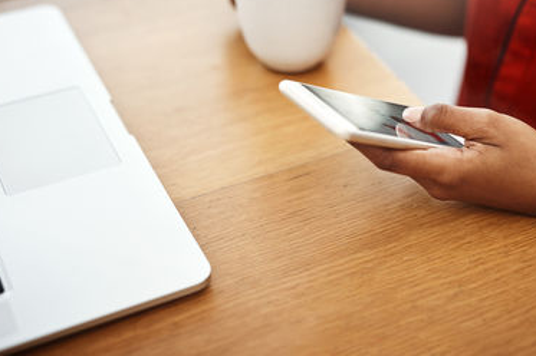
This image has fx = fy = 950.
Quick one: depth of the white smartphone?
55.8 centimeters
